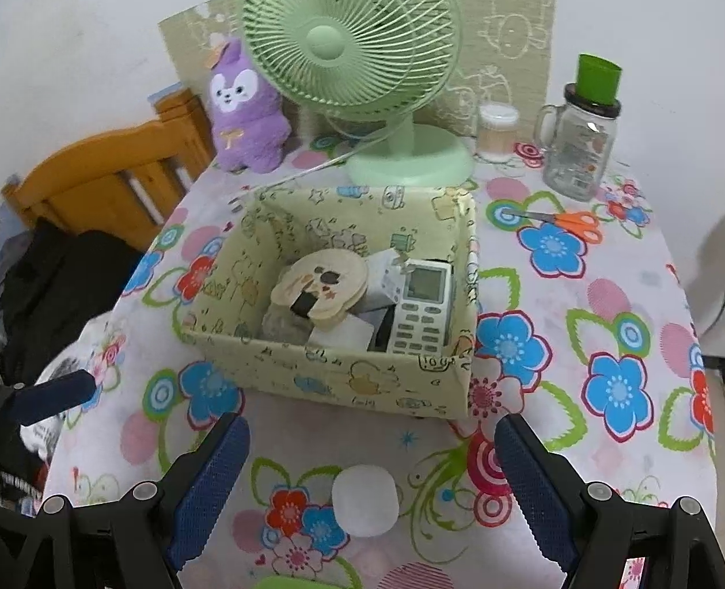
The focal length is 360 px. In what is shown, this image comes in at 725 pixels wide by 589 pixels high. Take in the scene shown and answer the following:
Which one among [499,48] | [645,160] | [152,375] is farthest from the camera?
[645,160]

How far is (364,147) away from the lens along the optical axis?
457 millimetres

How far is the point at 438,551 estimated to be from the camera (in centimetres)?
20.0

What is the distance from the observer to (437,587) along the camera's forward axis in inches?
7.20

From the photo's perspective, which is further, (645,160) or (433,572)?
(645,160)

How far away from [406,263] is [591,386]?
20.2 centimetres

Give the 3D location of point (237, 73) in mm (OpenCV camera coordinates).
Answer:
(-181, -324, 420)

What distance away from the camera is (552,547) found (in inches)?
2.30

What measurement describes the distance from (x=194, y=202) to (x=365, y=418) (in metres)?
0.429

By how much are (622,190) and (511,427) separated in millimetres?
484

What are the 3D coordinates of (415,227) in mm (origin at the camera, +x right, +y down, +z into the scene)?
(45, -58, 300)

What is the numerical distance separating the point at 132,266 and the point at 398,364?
0.912 meters

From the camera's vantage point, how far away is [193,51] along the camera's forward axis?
0.442 metres

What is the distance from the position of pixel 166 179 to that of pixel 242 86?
13.10 inches

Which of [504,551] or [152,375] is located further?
[152,375]

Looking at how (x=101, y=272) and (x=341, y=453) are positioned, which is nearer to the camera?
(x=341, y=453)

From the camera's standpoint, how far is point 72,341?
610 mm

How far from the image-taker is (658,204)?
477 mm

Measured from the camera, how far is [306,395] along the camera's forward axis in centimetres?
26.5

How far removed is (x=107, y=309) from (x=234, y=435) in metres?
0.841

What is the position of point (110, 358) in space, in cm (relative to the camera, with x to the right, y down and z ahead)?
(-30.6, 7.1, 34.6)

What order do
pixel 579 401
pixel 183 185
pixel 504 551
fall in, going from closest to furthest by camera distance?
pixel 504 551 < pixel 579 401 < pixel 183 185

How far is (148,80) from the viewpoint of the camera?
0.486 m
